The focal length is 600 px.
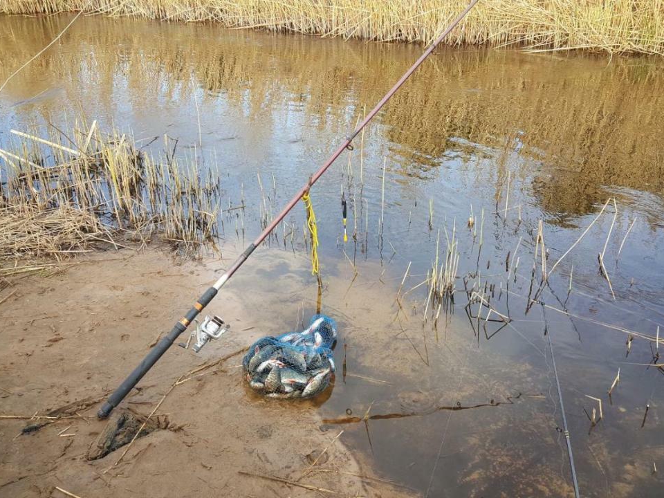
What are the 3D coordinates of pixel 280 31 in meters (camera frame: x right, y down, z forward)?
(-1.29, -5.48, 15.22)

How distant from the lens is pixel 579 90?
35.6ft

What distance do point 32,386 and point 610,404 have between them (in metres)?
3.67

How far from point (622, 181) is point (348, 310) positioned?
4327 mm

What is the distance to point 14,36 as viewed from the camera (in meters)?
14.6

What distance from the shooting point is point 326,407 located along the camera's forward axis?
3789 mm

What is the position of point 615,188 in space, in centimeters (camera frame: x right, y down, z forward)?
(332, -71, 698)

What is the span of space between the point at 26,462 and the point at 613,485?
10.5ft

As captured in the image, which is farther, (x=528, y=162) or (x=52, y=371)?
(x=528, y=162)

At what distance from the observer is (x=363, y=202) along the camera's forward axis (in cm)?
657

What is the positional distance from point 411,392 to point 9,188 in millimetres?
4667

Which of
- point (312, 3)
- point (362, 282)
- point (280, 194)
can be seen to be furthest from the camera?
point (312, 3)

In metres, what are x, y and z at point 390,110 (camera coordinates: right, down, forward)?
(0.94, -2.24, 9.71)

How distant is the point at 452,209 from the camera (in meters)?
6.47

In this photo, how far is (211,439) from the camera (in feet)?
11.4

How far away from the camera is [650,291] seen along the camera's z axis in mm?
5025

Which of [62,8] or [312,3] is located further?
[62,8]

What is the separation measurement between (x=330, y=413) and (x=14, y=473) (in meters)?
1.73

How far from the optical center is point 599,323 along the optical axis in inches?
183

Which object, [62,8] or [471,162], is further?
[62,8]

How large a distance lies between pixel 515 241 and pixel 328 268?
1.89m

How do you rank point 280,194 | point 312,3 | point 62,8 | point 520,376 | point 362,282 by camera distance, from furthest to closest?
point 62,8
point 312,3
point 280,194
point 362,282
point 520,376

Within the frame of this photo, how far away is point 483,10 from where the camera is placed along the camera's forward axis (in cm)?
1350
